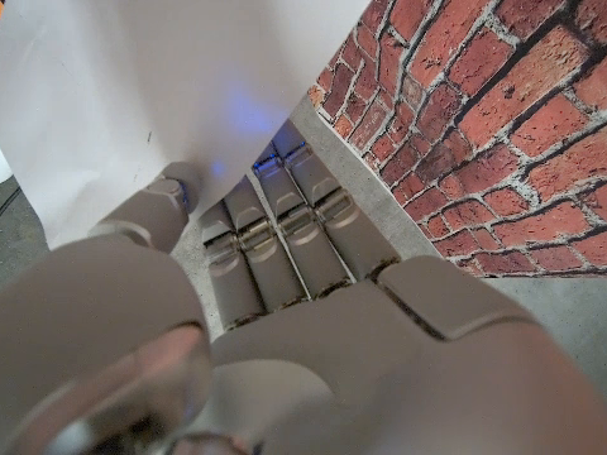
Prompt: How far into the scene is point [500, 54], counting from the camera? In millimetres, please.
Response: About 423 mm.

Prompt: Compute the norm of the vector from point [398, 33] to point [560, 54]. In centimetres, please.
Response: Around 23.8 cm, point to point.

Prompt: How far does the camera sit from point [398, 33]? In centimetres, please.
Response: About 51.3 cm.

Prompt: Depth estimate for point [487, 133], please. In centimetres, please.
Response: Depth: 49.3 cm.

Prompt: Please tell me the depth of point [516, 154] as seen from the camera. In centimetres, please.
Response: Its depth is about 48.0 cm.

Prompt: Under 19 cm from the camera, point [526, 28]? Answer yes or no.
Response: no

